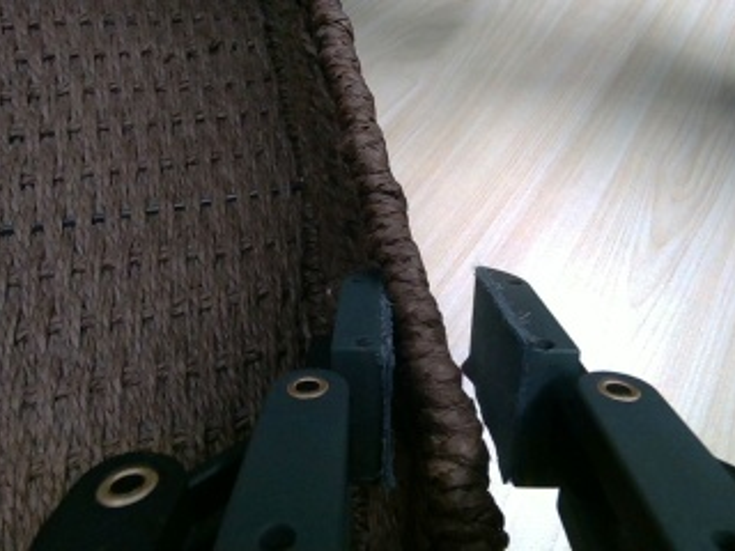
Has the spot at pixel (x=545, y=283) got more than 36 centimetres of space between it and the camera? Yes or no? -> no
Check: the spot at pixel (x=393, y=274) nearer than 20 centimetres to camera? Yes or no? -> yes
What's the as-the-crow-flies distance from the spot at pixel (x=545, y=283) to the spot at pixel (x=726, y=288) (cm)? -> Roughly 10.2 centimetres.
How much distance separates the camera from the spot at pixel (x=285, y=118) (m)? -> 0.237 metres.
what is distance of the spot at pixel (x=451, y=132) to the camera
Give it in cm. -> That's 28.1 centimetres.
